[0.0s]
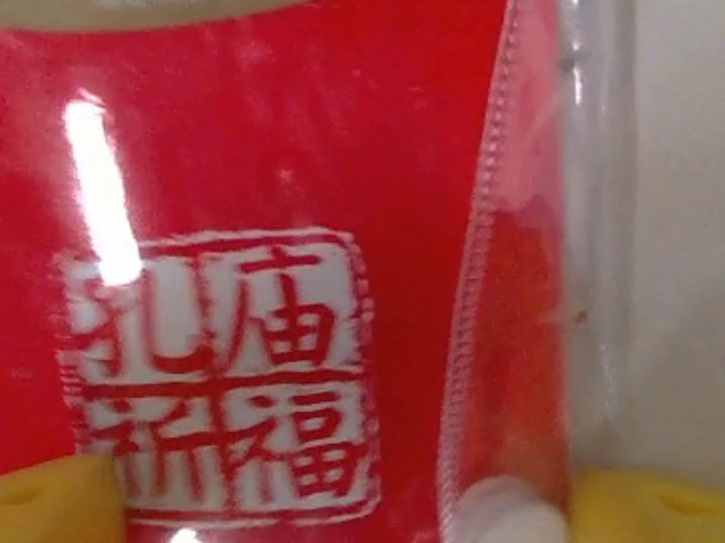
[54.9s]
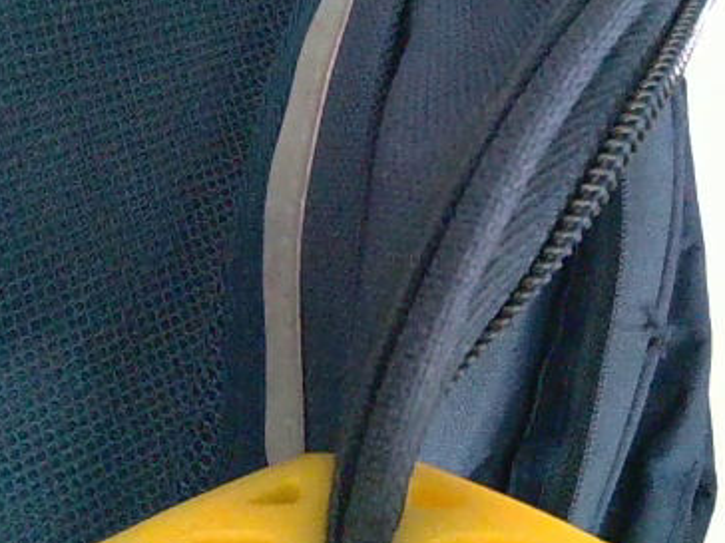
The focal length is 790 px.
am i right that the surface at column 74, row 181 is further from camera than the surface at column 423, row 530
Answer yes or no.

Yes

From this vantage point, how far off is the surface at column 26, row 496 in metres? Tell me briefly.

Somewhere near 0.122 m.

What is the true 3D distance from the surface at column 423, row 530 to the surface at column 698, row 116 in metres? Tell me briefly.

0.351 m

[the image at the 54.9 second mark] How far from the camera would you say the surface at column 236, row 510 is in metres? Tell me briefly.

Somewhere near 0.078 m.

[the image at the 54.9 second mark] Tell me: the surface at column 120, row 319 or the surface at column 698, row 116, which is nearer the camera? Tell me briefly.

Looks like the surface at column 120, row 319.

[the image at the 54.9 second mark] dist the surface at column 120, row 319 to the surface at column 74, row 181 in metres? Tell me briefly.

About 0.025 m apart.

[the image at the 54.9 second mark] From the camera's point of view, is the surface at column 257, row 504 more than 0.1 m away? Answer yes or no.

No

